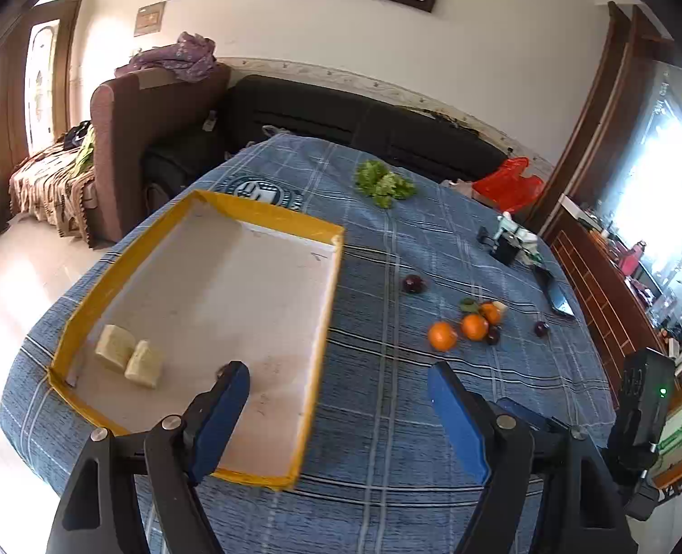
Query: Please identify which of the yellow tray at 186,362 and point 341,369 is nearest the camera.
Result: The yellow tray at 186,362
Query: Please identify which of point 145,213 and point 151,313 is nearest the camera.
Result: Point 151,313
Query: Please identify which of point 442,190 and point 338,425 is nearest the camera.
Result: Point 338,425
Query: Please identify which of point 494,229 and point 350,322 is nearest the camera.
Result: Point 350,322
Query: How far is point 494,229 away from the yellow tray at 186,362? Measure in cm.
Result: 69.3 centimeters
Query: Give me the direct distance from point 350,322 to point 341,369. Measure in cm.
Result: 6.1 centimeters
